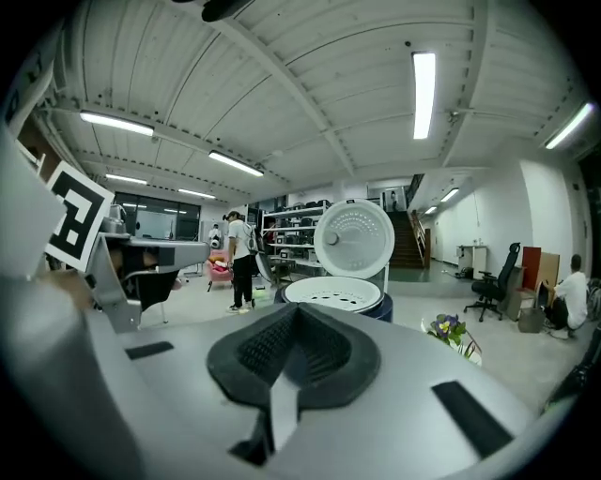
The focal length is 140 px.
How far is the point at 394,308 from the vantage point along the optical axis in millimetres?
1907

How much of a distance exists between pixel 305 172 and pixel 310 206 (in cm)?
93.3

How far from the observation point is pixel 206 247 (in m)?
0.15

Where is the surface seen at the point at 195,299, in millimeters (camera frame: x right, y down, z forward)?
(-1883, 1181, 2104)

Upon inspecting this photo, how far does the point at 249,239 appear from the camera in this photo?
80.34 inches

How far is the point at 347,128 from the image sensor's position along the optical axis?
187.9 cm

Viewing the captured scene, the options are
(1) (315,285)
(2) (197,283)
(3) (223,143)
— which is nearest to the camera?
(1) (315,285)

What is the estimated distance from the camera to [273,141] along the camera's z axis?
226.4 cm

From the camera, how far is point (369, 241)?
0.41 metres

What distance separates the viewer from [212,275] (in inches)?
102.47

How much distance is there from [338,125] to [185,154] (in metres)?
3.09

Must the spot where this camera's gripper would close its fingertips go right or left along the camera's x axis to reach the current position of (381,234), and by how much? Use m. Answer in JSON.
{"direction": "right", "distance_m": 0.255}

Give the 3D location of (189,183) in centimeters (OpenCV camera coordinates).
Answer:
(-334.2, -156.1, 352.0)

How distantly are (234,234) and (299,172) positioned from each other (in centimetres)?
239.2

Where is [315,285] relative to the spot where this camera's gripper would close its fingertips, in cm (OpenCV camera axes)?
(5.3, 8.8, 27.3)

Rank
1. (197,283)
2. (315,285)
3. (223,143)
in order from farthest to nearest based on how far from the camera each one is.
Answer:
(197,283)
(223,143)
(315,285)

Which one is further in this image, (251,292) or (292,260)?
(292,260)

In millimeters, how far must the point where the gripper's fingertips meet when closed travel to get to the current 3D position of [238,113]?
2489

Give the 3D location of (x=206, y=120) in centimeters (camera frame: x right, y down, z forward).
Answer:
(-143.3, -175.7, 157.9)

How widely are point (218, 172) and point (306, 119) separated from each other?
108.21 inches

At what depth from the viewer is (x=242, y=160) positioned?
2.84 meters

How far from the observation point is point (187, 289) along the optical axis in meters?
2.47

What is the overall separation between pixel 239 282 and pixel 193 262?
2.08 metres

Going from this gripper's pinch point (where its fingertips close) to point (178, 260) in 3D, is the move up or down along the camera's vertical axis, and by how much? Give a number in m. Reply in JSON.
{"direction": "up", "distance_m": 0.027}

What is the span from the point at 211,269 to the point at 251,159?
251.4 cm

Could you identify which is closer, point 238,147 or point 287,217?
point 238,147

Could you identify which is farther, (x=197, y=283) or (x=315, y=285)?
(x=197, y=283)
